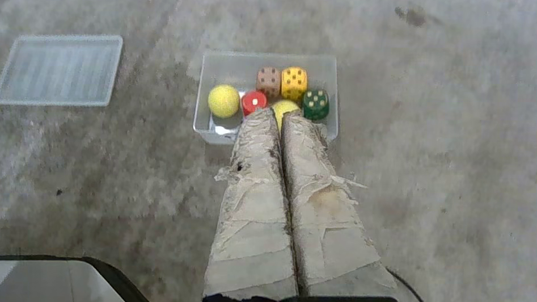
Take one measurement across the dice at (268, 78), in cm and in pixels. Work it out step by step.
Real span ≈ 6.4 cm
Opposite edges: (267, 98), (269, 67)
Span in pixels = sqrt((269 - 267)^2 + (98 - 67)^2) = 31 px
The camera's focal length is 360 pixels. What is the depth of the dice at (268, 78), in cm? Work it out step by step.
Distance = focal length * real span / span in pixels = 360 * 6.4 / 31 = 74.3 cm
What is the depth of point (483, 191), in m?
0.682
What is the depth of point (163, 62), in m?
0.834
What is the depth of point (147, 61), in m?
0.839
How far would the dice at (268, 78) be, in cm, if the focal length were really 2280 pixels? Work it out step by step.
Distance = focal length * real span / span in pixels = 2280 * 6.4 / 31 = 470.7 cm
